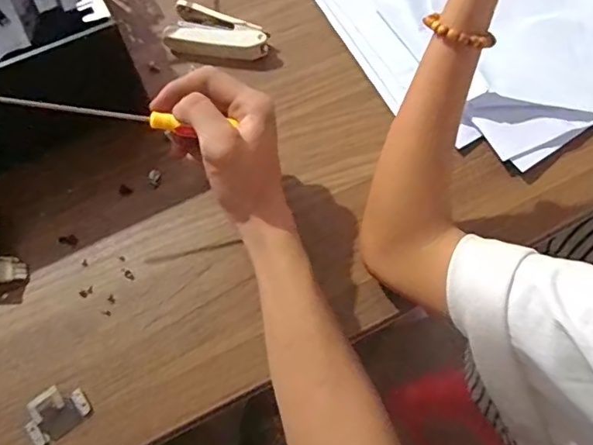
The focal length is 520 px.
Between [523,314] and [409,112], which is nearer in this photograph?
[523,314]

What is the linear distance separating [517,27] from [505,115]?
0.321 ft

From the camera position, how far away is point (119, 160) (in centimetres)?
43.2

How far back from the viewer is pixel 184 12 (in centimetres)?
47.5

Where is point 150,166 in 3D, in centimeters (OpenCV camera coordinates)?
(-11.9, -4.6, 43.2)

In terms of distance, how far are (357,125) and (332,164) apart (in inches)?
1.87

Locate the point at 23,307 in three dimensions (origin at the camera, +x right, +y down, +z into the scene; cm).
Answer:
(-20.2, 6.3, 39.7)

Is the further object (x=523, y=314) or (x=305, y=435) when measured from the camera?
(x=305, y=435)

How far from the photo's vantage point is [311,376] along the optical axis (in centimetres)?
32.8

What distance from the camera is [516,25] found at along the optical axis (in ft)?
1.54

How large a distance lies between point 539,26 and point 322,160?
0.799ft

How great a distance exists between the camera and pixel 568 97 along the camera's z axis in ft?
1.45

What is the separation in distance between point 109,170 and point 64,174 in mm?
35

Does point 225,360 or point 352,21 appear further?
point 352,21

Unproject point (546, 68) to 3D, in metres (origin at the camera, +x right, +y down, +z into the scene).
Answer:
(0.221, -0.136, 0.455)

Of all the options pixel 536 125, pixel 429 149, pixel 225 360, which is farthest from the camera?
pixel 536 125

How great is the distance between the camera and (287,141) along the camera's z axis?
1.451ft

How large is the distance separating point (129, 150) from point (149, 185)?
33 mm

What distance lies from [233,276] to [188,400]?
9.2cm

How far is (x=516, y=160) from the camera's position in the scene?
423 millimetres

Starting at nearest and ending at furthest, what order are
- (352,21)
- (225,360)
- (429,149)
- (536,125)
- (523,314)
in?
(523,314)
(429,149)
(225,360)
(536,125)
(352,21)

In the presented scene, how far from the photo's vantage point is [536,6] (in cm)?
48.3

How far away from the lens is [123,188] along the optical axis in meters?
0.43
